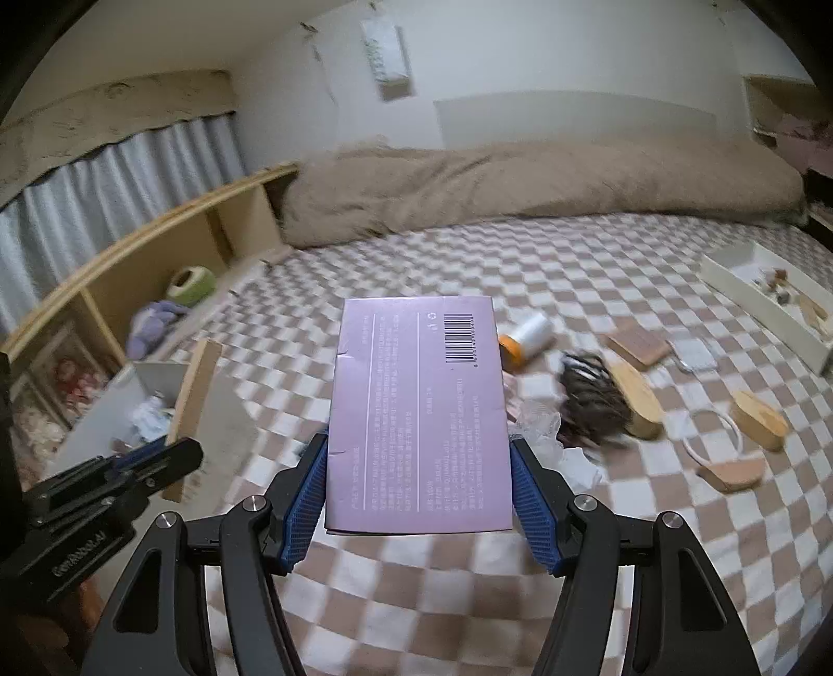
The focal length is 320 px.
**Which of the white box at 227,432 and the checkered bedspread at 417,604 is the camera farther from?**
Looks like the white box.

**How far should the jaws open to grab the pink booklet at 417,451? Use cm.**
Best guess: 6.2 centimetres.

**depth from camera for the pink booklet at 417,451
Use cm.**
Around 10.5 centimetres.

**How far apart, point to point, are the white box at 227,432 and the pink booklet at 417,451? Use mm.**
Somewhere around 311 millimetres.

